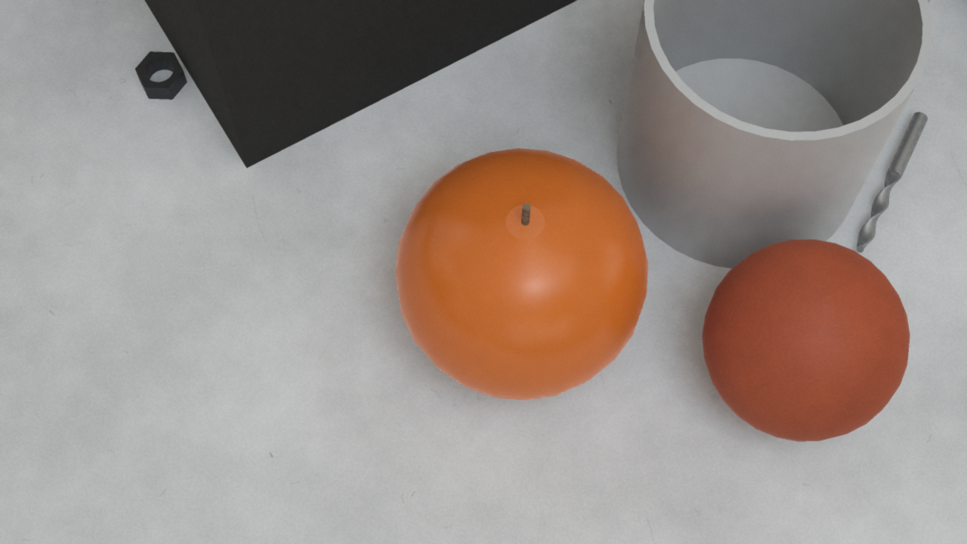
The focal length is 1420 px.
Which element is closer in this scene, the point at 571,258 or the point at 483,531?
the point at 571,258

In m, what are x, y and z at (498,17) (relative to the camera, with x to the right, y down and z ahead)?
(0.006, -0.097, 0.543)

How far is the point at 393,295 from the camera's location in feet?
1.68

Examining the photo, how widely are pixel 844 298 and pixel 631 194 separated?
0.10 meters

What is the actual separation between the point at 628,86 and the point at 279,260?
14.0 cm

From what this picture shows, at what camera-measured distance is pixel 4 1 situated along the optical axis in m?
0.56

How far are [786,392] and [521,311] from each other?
8.7 cm

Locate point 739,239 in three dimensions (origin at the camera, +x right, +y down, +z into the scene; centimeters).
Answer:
(8.9, -1.1, 49.6)

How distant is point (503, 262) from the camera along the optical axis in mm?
435

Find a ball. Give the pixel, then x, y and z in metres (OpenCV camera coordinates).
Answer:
(806, 340), at (0.099, 0.021, 0.438)

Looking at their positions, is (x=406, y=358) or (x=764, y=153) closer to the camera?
(x=764, y=153)

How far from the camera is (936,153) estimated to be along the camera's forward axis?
538 mm

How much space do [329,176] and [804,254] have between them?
0.18 meters

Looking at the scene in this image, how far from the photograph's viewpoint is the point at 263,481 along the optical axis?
0.48m

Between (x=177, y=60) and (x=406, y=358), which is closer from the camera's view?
(x=406, y=358)

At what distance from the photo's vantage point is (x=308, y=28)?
0.48 meters

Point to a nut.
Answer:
(156, 65)

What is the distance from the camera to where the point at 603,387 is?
49.8cm

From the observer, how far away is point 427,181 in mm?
531
